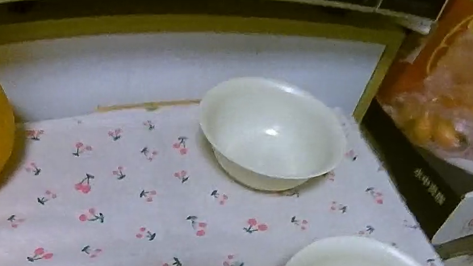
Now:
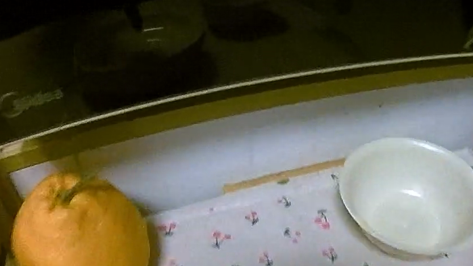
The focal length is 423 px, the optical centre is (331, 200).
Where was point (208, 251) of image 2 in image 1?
[67, 158]
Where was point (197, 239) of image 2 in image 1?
[60, 147]
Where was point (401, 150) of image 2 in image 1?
[268, 90]
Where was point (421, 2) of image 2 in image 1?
out of view
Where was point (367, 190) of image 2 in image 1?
[227, 122]
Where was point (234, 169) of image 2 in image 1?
[109, 89]
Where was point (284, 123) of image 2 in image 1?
[162, 50]
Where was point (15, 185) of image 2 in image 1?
out of view
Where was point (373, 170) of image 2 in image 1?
[238, 105]
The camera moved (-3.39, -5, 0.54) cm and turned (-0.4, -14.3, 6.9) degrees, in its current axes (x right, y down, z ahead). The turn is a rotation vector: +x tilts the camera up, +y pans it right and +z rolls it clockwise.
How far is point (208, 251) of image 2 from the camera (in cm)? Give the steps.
Match in image 1: (67, 158)
Lens distortion: too large to triangulate
Estimated depth ≈ 29.6 cm
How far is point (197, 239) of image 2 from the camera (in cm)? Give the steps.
Match in image 1: (60, 147)
Lens distortion: too large to triangulate
Estimated depth ≈ 30.1 cm
